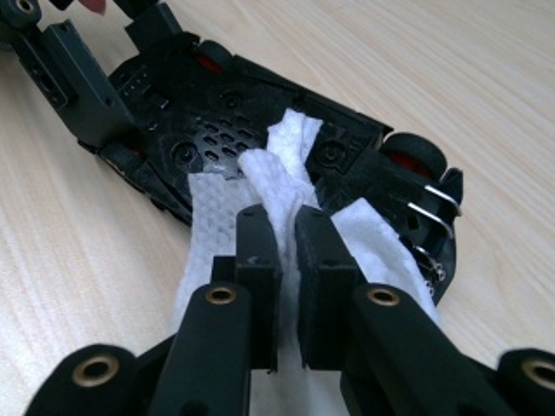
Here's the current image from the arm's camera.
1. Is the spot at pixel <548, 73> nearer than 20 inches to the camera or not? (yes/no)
Yes
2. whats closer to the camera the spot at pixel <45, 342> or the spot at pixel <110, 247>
spot at pixel <45, 342>
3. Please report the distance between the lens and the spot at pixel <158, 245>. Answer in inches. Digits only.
5.6
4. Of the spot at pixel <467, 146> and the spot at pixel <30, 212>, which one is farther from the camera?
spot at pixel <467, 146>
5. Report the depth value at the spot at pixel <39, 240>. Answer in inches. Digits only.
5.3
